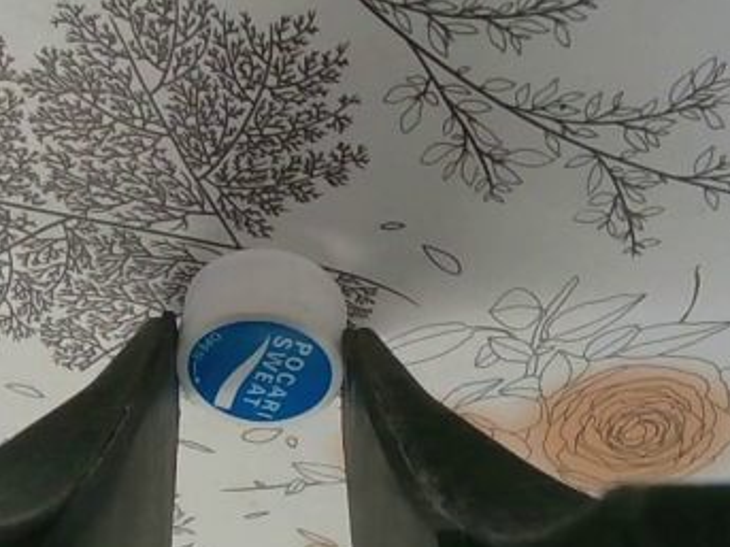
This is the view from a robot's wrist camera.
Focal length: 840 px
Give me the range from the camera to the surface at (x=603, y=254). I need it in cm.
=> Approximately 14.6 cm.
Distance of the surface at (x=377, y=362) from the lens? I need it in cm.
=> Approximately 12.0 cm.
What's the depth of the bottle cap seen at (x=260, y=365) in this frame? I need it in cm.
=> Approximately 13.9 cm.
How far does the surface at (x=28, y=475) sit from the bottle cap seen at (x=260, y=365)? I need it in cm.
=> Approximately 6.4 cm.
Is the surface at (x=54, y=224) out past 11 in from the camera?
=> No.
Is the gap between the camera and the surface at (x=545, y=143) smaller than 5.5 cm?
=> No.
